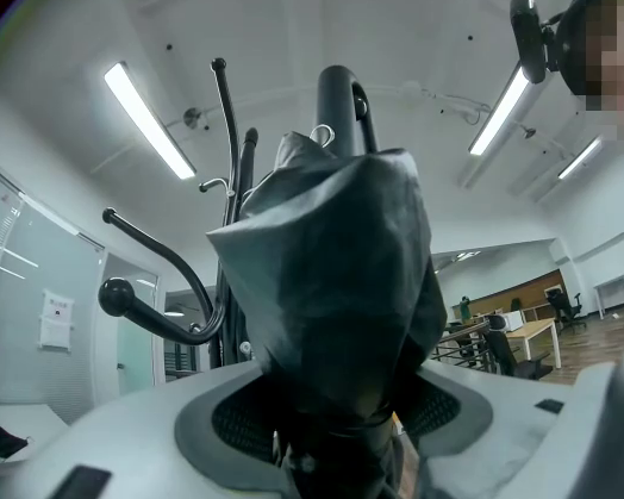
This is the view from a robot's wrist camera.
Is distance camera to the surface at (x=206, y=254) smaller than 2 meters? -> No
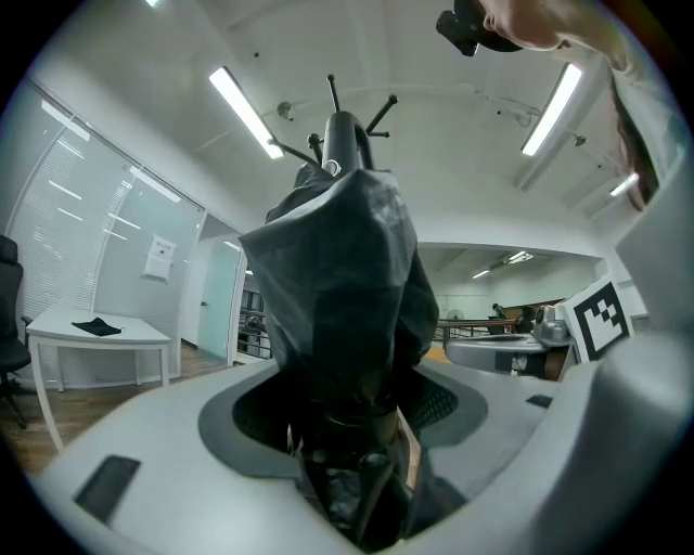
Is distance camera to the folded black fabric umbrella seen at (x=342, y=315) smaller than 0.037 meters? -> No
